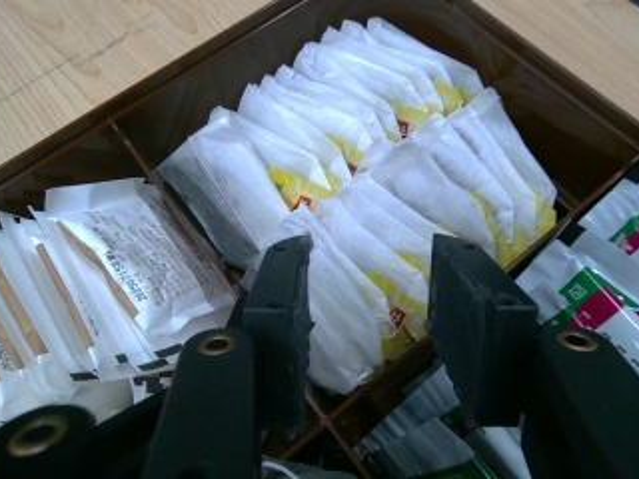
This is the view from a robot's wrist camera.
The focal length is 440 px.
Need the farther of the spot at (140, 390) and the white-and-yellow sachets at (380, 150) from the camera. The white-and-yellow sachets at (380, 150)
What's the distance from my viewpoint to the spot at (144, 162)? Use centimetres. 15.4 centimetres
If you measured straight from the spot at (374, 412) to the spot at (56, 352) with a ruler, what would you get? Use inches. 3.7 inches
